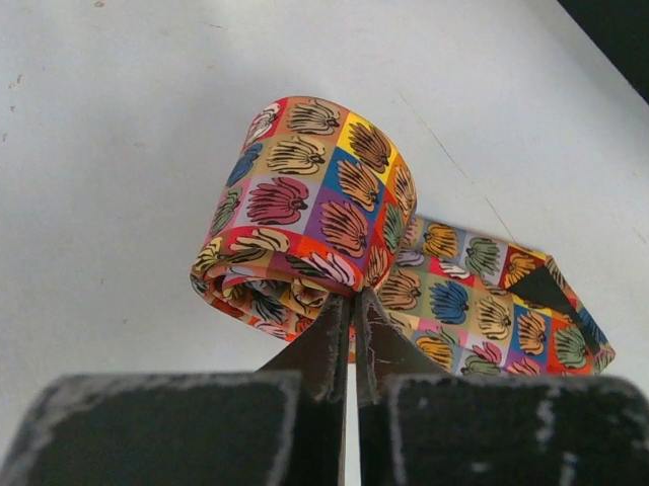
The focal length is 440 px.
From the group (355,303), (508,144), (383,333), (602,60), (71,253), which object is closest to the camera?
(383,333)

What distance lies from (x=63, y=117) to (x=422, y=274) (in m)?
0.181

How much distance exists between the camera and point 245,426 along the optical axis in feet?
0.106

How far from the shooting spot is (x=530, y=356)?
0.185 m

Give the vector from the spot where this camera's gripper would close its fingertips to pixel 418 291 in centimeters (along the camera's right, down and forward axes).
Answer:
(3.0, 0.3, 3.6)

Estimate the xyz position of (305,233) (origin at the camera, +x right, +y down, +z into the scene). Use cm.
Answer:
(-0.5, -0.3, 13.0)

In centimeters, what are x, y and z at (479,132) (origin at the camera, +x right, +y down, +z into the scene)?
(8.4, -6.0, 23.0)

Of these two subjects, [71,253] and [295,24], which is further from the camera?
[295,24]

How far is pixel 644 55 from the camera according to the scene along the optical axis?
234 millimetres

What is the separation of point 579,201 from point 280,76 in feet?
0.565

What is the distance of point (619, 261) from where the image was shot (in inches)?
8.32

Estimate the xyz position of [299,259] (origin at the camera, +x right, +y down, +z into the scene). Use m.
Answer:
(-0.007, 0.005, 0.128)

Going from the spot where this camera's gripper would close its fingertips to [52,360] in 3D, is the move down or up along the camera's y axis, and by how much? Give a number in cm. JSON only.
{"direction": "down", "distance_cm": 2.8}

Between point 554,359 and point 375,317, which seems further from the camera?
point 554,359

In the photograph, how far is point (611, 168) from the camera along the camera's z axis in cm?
23.0

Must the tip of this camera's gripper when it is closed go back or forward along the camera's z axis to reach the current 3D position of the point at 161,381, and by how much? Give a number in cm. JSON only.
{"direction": "back", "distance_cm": 11.4}

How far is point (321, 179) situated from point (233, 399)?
0.110 meters

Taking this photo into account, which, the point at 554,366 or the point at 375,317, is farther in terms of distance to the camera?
the point at 554,366

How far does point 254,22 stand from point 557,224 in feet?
0.639

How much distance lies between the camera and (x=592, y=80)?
0.820 feet

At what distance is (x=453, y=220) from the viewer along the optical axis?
21.2 cm

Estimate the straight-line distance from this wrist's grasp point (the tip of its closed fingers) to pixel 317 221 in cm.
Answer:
3.2

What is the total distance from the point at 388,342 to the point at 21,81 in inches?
8.74

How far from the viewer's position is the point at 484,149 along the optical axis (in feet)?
0.744

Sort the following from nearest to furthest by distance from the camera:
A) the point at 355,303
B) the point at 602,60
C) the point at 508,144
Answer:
the point at 355,303
the point at 508,144
the point at 602,60

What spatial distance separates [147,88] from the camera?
221 mm

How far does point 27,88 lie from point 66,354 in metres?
0.129
